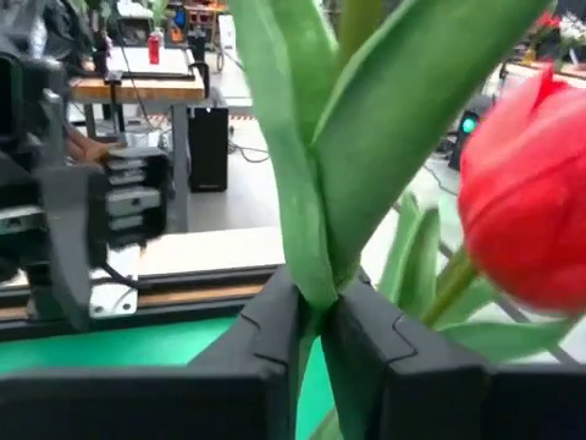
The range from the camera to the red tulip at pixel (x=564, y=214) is 0.06 m.
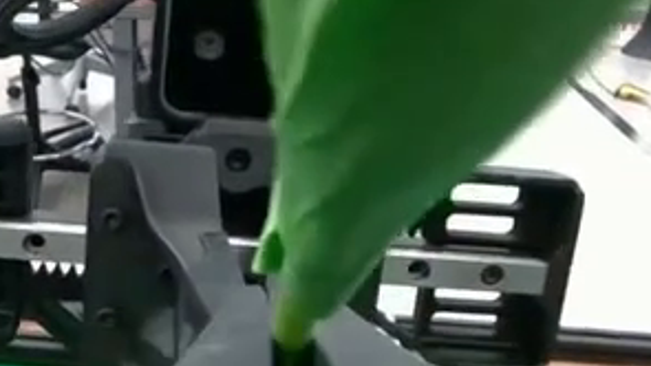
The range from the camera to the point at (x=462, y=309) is 0.20 m.
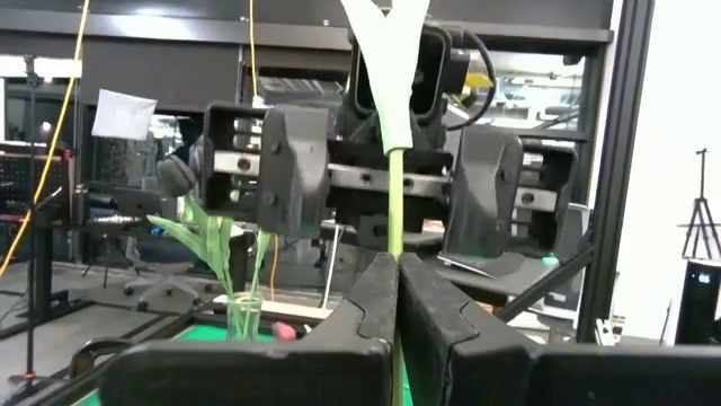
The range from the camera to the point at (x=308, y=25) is 3.06 m.
